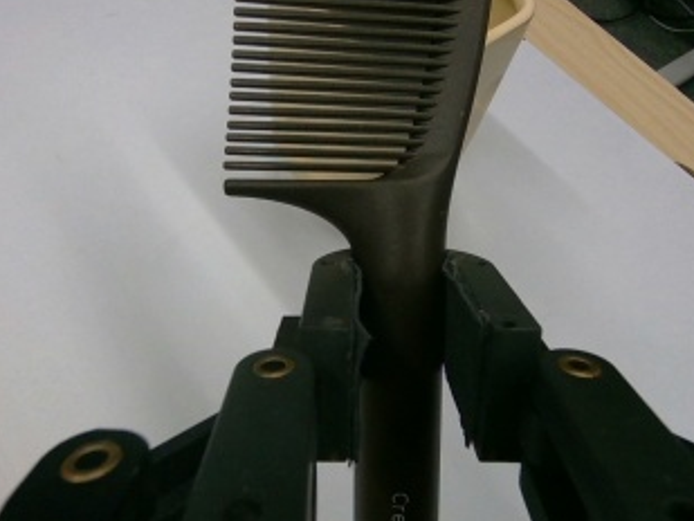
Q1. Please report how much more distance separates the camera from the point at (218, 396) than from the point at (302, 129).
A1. Around 125 millimetres, I think.

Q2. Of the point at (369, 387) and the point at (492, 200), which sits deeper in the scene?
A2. That would be the point at (492, 200).

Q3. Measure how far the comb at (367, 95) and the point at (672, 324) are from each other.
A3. Straight line: 245 millimetres.

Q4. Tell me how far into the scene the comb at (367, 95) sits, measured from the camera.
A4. It's roughly 82 millimetres from the lens.

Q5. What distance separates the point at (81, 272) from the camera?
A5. 228 millimetres.

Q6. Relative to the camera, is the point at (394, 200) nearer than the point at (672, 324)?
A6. Yes

